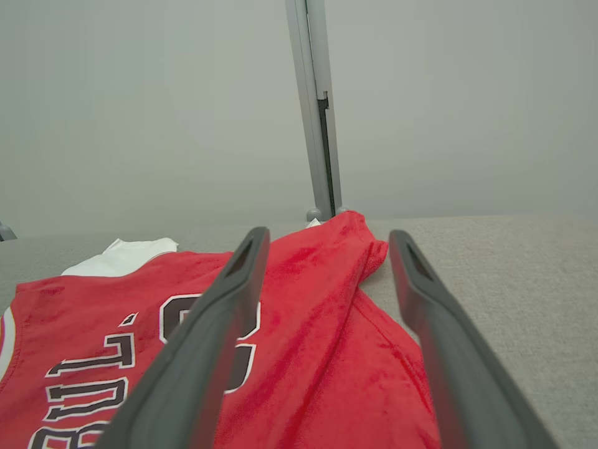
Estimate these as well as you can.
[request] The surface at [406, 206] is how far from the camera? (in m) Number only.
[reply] 0.669
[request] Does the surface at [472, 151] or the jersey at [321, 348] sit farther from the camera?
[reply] surface at [472, 151]
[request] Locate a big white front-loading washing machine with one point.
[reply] Not in the image.
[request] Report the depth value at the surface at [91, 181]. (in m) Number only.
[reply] 0.814
